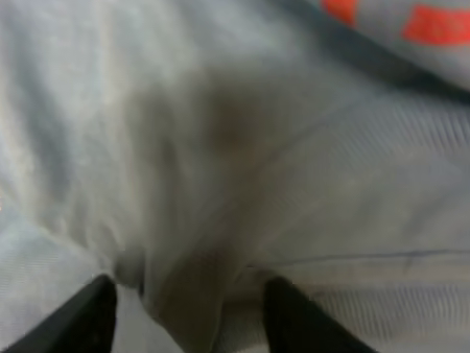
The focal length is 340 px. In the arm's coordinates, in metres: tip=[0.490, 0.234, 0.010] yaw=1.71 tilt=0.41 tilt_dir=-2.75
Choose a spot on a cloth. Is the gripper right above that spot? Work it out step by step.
Cloth: at (207, 133)
Going straight down, the gripper lands at: (192, 280)
Error right in the image ~ 0.003 m
Error up in the image ~ 0.046 m
Image right, in the arm's axes = (cos(yaw), sin(yaw)) = (cos(1.71), sin(1.71)) = (-0.139, 0.990)
Image up, in the arm's axes = (-sin(yaw), cos(yaw)) = (-0.990, -0.139)
Move = error right * image right + error up * image up = 0.003 * (-0.139, 0.990) + 0.046 * (-0.990, -0.139) = (-0.046, -0.003) m
New position = tip + move = (0.490, 0.234) + (-0.046, -0.003) = (0.444, 0.231) m
Length of the move = sqrt((-0.046)**2 + (-0.003)**2) = 0.046 m
Lined up (within 0.02 m)? 0.046 >= 0.02, so no
